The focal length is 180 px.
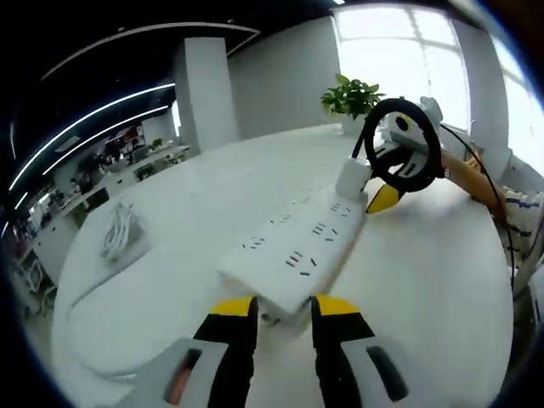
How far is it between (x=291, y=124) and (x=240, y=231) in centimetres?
272.8

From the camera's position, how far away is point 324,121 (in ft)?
7.31

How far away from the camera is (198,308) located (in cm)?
13.7

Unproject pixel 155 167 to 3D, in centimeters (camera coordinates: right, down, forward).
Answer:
(-201.6, -74.7, 231.6)

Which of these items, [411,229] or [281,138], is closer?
[411,229]

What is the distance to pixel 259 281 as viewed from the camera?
0.13 metres

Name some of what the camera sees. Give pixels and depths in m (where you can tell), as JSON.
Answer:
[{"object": "white desk", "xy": [442, 280]}, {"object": "power strip", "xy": [297, 251], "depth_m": 0.153}, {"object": "coiled white cable", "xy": [119, 231]}, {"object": "potted plant", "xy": [350, 95], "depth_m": 0.741}]

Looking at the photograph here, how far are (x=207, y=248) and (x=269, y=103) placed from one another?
3.02 meters

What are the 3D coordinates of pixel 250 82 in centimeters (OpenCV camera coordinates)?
(-53.4, -233.6, 252.4)

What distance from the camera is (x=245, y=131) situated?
10.346 feet

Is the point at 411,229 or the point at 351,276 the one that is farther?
the point at 411,229

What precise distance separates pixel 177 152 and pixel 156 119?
250.3 centimetres

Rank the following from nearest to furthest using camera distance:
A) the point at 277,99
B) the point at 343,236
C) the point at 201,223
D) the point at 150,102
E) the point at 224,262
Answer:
the point at 224,262
the point at 343,236
the point at 201,223
the point at 277,99
the point at 150,102

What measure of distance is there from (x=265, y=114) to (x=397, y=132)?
2.99 metres

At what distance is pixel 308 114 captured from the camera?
2315 mm

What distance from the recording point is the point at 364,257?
16.9 cm

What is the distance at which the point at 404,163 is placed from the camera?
214 millimetres

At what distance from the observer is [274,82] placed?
230.3 centimetres
